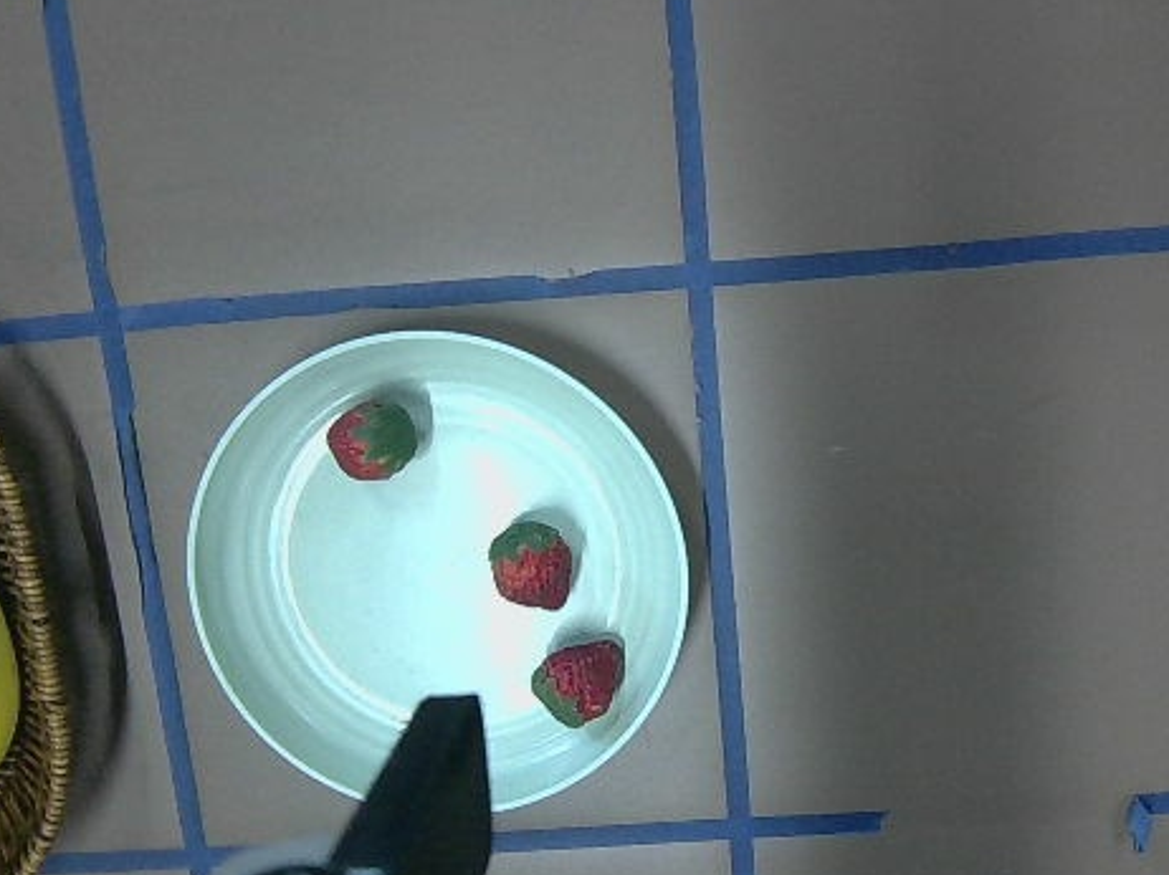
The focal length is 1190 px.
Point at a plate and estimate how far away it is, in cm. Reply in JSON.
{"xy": [307, 620], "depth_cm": 48.4}
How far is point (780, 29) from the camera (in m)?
0.441
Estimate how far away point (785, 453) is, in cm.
47.3
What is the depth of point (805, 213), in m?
0.455
